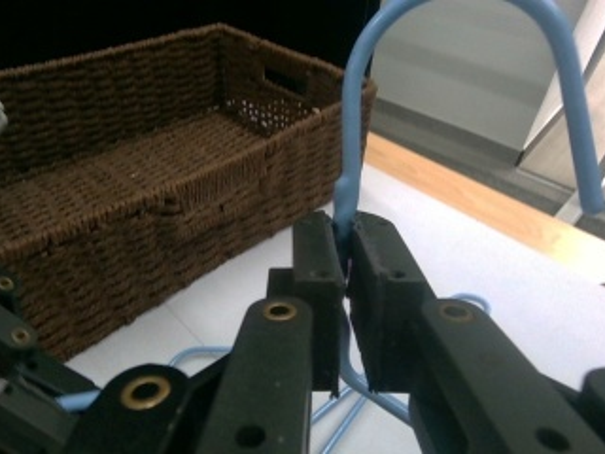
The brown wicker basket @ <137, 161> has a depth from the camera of 19in.
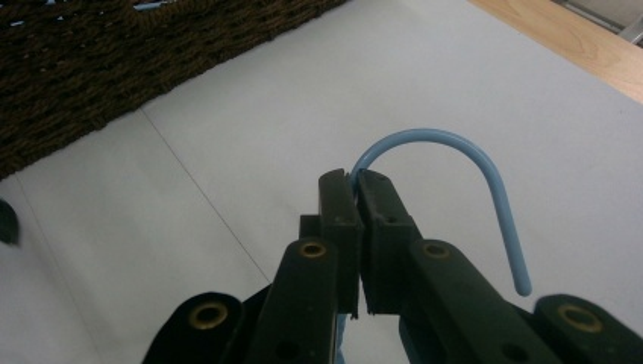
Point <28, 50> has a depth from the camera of 7in.
